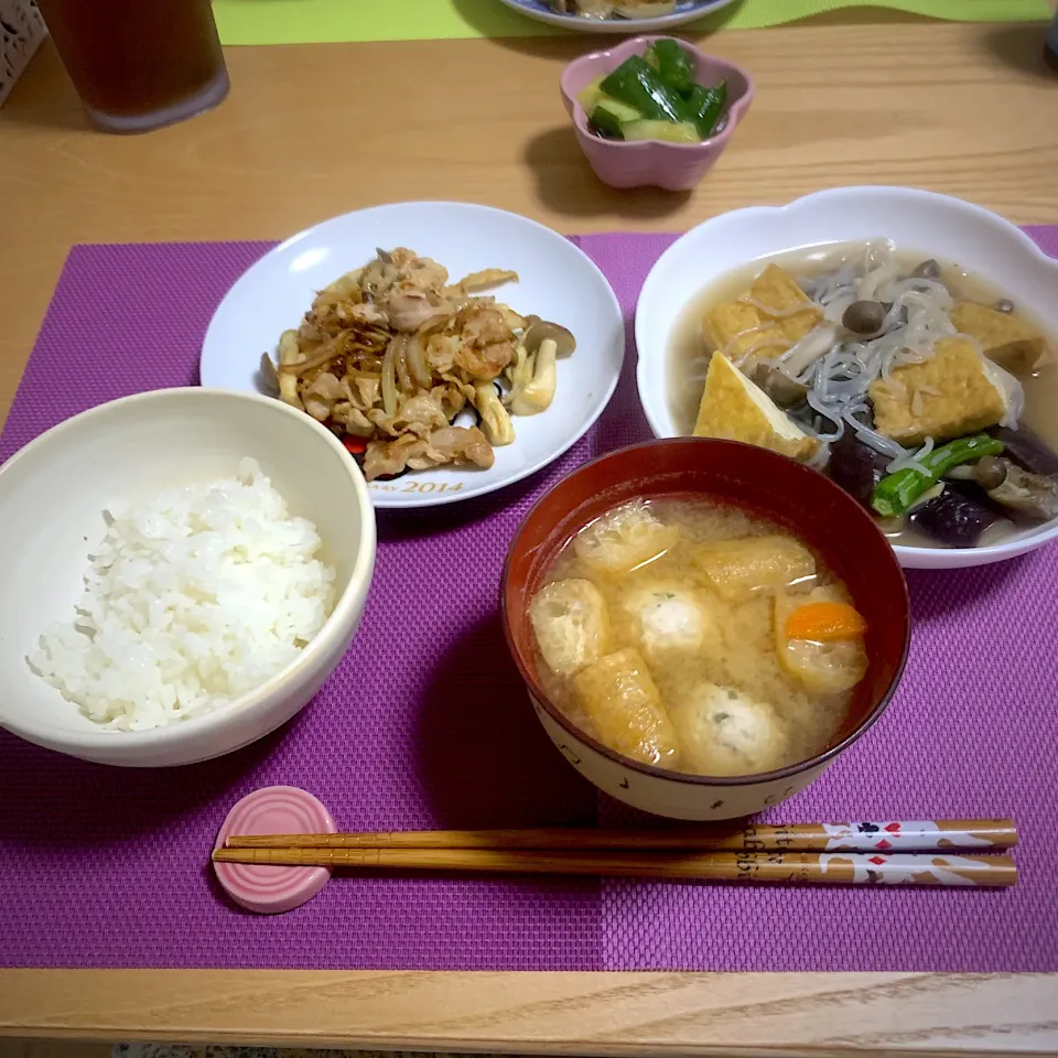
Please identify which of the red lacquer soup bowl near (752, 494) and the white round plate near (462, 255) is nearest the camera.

The red lacquer soup bowl.

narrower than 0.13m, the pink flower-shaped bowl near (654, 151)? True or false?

True.

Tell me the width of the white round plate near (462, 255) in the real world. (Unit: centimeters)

~15.3cm.

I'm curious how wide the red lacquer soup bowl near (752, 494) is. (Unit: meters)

~0.111m.

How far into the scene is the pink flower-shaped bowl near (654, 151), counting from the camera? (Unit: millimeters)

~507mm.

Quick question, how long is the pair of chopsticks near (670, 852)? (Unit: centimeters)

~22.4cm.

